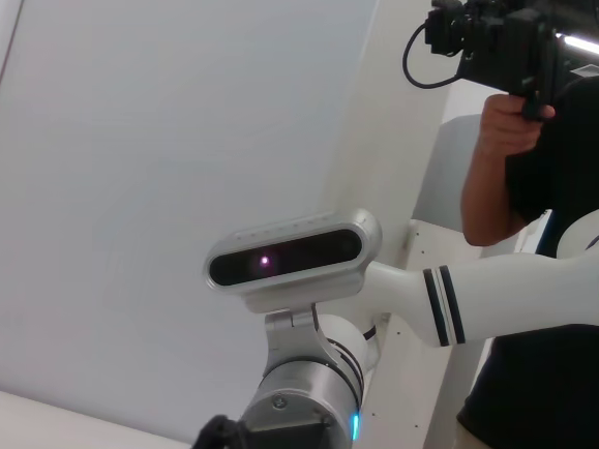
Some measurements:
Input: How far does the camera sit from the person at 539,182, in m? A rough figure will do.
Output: 0.83 meters.
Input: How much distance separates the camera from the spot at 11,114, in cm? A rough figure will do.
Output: It's roughly 68 centimeters from the lens.
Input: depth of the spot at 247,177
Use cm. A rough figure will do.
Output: Approximately 69 centimeters.
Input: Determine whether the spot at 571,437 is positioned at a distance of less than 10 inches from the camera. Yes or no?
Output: No
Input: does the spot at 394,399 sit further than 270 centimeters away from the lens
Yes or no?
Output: No
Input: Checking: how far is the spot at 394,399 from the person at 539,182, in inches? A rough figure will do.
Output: It comes to 33 inches.
